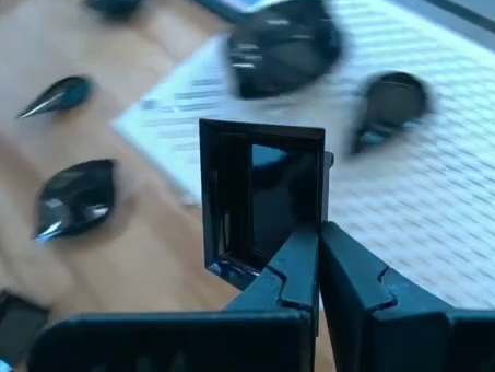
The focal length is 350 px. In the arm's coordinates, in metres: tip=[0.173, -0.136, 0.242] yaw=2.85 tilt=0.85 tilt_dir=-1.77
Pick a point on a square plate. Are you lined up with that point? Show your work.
Square plate: at (261, 201)
Going straight down, the gripper lands at: (323, 293)
Error right in the picture ≈ -0.020 m
Error up in the picture ≈ 0.016 m
Picture right, in the arm's axes = (cos(yaw), sin(yaw)) = (cos(2.85), sin(2.85)) = (-0.958, 0.287)
Picture up, in the arm's axes = (-sin(yaw), cos(yaw)) = (-0.287, -0.958)
Move = error right × picture right + error up × picture up = -0.020 × (-0.958, 0.287) + 0.016 × (-0.287, -0.958) = (0.015, -0.021) m
New position = tip + move = (0.173, -0.136) + (0.015, -0.021) = (0.188, -0.157) m
Distance to move = √(0.015² + (-0.021)²) = 0.026 m
Lined up (within 0.02 m)? 0.026 ≥ 0.02, so no
